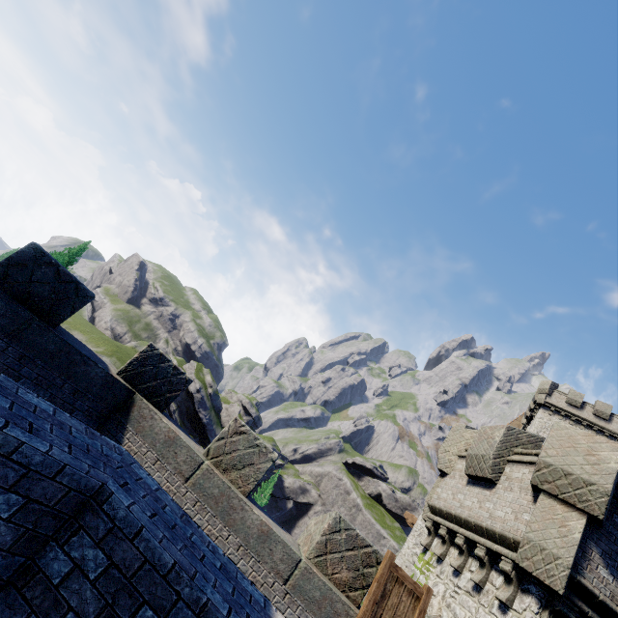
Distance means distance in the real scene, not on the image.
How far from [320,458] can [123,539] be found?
276 feet

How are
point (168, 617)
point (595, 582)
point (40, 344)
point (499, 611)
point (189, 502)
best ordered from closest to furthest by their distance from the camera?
point (168, 617) < point (40, 344) < point (189, 502) < point (595, 582) < point (499, 611)

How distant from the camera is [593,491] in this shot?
7.00 meters

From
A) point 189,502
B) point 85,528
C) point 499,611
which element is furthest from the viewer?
point 499,611

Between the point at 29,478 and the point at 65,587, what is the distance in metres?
0.96

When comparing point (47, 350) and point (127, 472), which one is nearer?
point (127, 472)

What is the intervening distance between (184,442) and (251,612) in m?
4.24

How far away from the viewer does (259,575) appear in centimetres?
586

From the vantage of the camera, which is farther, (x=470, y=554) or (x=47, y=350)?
(x=470, y=554)

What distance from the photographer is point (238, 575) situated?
3344 millimetres

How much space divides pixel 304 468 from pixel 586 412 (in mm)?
54147

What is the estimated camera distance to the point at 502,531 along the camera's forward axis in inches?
311

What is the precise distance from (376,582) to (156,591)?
502 cm

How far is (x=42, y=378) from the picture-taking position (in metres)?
5.78

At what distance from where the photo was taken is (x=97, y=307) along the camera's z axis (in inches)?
3009

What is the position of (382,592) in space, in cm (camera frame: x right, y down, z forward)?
(140, 538, 587)

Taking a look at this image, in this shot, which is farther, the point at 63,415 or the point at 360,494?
the point at 360,494

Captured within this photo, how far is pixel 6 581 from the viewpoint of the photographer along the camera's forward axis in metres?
2.49

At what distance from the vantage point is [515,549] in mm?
7430

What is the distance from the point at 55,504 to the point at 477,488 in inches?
445

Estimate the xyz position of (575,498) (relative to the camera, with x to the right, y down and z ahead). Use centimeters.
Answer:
(616, 438, 712)

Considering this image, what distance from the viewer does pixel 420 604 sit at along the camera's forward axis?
19.4 feet

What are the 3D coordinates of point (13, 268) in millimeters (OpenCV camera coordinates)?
(-5159, -699, 5387)
